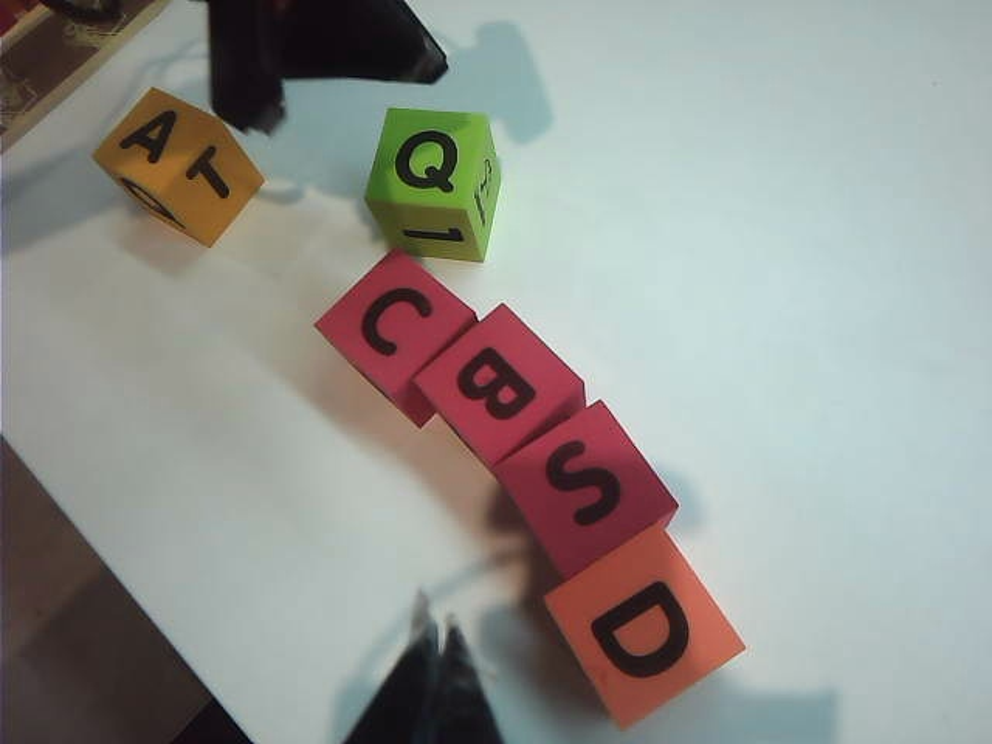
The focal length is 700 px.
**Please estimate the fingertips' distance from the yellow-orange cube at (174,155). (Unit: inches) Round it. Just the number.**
13

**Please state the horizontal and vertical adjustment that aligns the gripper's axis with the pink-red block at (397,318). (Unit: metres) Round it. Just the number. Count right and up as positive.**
[-0.04, -0.06]

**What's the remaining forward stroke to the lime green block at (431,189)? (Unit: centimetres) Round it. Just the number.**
26

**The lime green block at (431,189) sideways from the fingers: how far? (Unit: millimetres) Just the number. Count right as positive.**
-30

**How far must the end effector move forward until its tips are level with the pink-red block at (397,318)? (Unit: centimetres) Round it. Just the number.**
21

